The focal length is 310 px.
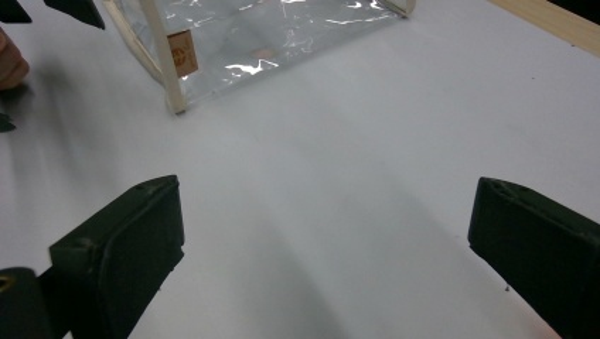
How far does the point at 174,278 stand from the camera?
0.569 ft

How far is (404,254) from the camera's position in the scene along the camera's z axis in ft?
0.591

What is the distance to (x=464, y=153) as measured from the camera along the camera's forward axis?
0.219 meters

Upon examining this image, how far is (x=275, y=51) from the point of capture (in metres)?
0.283

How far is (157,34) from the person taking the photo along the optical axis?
186 mm

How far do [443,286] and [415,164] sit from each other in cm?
8.2

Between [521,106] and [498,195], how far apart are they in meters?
0.216

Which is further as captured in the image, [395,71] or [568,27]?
[568,27]

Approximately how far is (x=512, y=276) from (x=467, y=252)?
4.54 inches

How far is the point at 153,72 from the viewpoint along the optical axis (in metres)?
0.262

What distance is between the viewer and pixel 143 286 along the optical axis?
67 millimetres

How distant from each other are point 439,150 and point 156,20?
204mm

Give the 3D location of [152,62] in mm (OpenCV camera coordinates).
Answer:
(-127, -92, 264)

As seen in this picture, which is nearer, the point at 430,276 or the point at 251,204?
the point at 430,276

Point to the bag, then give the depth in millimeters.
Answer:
(270, 34), 297 millimeters

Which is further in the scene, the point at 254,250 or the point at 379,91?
the point at 379,91

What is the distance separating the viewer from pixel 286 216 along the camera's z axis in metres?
0.194

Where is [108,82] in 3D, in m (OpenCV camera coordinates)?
(-0.164, -0.074, 0.262)
